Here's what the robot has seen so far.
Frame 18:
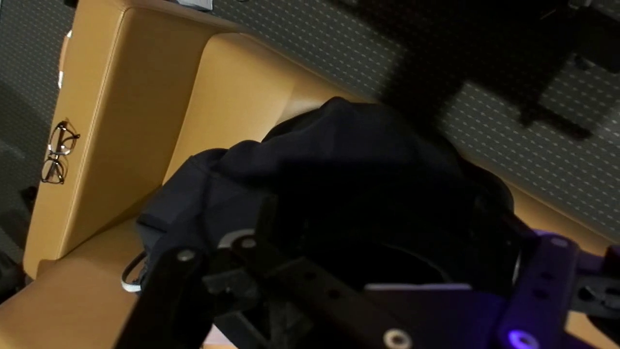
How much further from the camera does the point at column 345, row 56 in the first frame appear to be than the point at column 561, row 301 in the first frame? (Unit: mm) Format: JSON {"value_mm": 1119}
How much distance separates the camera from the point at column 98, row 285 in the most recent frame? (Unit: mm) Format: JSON {"value_mm": 755}
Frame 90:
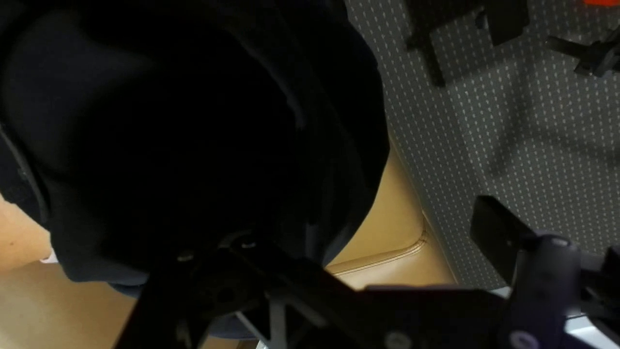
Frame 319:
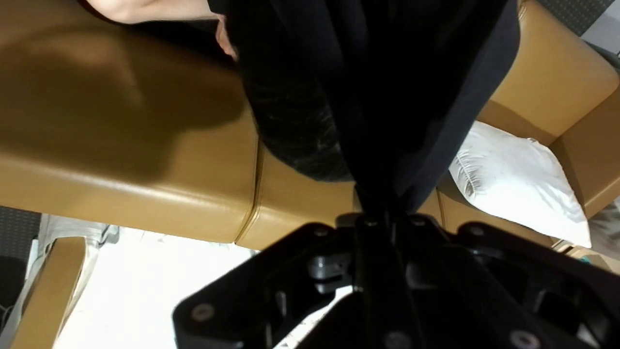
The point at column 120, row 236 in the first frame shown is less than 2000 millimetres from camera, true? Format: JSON {"value": true}
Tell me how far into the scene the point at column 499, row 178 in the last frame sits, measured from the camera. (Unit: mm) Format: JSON {"value_mm": 988}
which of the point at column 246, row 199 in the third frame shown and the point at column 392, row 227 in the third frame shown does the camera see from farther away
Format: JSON {"value": "point at column 246, row 199 in the third frame shown"}
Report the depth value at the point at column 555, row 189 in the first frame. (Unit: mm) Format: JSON {"value_mm": 1092}
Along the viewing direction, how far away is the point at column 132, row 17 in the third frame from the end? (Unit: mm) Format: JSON {"value_mm": 635}
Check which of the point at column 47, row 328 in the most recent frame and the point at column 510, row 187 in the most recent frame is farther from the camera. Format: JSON {"value": "point at column 510, row 187 in the most recent frame"}
